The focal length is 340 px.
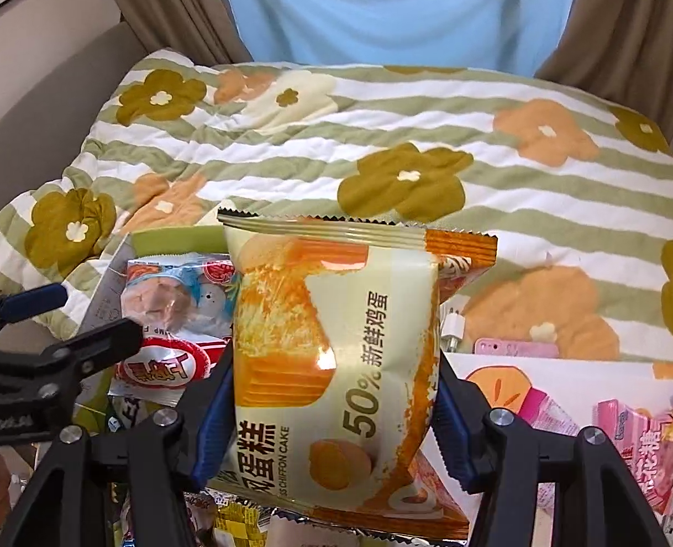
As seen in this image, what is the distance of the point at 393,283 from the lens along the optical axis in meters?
0.09

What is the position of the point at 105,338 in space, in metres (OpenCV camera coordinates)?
(-0.109, 0.032, 0.131)

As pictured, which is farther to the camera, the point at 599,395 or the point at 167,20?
the point at 167,20

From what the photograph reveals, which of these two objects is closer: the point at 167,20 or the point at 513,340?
the point at 513,340

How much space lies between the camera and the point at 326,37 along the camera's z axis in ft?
3.37

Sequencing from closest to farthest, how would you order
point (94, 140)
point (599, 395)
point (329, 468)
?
point (329, 468)
point (599, 395)
point (94, 140)

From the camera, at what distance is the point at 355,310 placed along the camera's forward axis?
86mm

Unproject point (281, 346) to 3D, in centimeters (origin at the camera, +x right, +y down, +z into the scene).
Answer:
(-1.4, 1.8, 8.4)

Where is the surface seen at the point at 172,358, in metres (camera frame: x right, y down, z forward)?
(-0.092, 0.049, 0.171)

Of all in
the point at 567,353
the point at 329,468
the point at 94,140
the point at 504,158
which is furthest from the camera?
the point at 94,140

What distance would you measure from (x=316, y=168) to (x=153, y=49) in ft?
3.18

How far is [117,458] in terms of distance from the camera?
0.06 m

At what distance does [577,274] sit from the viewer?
0.45 m

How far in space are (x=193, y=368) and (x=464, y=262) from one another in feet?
0.49

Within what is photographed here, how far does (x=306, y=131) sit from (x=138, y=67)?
0.71m

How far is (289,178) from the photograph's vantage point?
0.67 metres

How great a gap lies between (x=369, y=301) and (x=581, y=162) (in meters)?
0.75

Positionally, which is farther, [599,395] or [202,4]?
[202,4]

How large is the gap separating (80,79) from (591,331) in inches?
59.33

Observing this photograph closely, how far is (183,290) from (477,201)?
1.708ft

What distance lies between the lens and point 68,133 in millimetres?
771

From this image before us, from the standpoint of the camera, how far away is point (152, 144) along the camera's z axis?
2.433 ft

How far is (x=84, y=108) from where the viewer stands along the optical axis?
80.2cm
